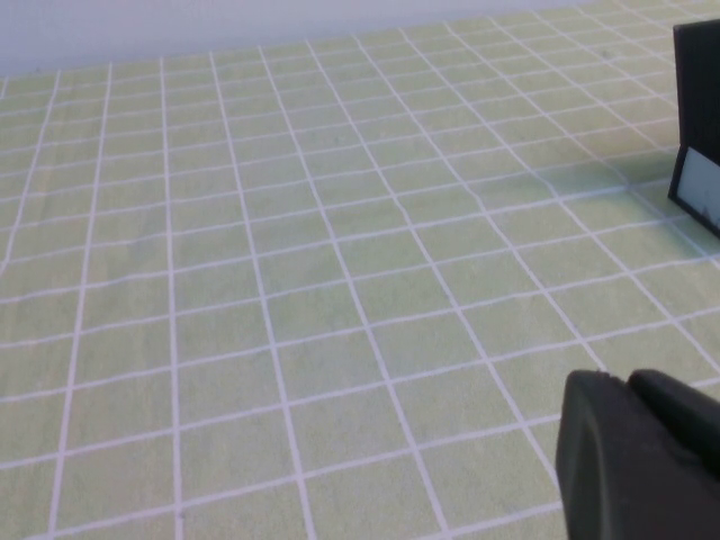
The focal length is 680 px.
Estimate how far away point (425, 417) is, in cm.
29.4
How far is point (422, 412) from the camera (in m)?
0.296
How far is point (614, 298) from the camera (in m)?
0.349
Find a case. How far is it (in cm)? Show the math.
Location: (700, 113)
Endpoints: (694, 24), (694, 217)
Apparent size = 217 - 24 = 193 px
Real size: about 10.9 cm
Depth = focal length * real size / apparent size = 680 * 10.9 / 193 = 38.4 cm
